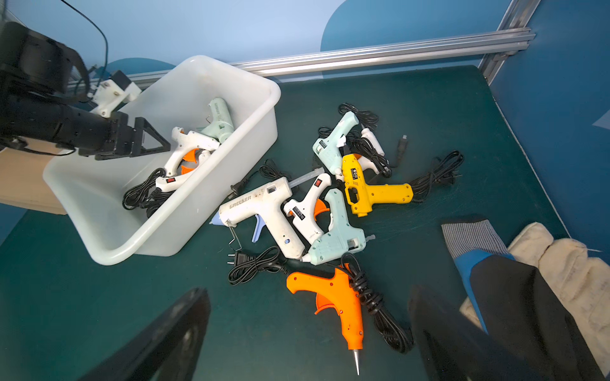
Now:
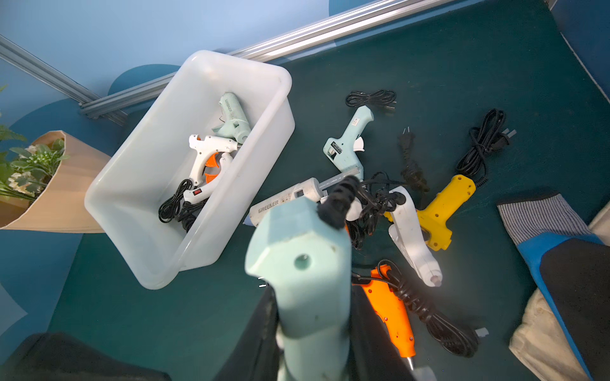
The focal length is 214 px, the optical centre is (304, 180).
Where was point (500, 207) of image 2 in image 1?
[443, 226]
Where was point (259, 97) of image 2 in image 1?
[247, 106]
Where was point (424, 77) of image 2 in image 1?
[392, 115]
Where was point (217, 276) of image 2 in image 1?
[174, 269]
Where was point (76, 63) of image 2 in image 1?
[68, 41]
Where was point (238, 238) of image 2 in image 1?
[202, 235]
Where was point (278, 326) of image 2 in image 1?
moved
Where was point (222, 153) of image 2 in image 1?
[203, 150]
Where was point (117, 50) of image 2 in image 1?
[116, 38]
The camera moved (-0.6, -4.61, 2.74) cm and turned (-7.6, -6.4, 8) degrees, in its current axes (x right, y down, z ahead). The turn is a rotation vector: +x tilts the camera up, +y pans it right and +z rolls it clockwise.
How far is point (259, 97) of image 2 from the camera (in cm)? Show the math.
Same point in image 1: (247, 106)
Lens distortion: small, but non-square pixels can throw off triangulation
Depth by eye: about 47.4 cm
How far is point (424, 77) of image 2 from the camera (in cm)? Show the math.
Same point in image 1: (392, 115)
Lens distortion: small, but non-square pixels can throw off triangulation
Depth by eye: about 43.7 cm
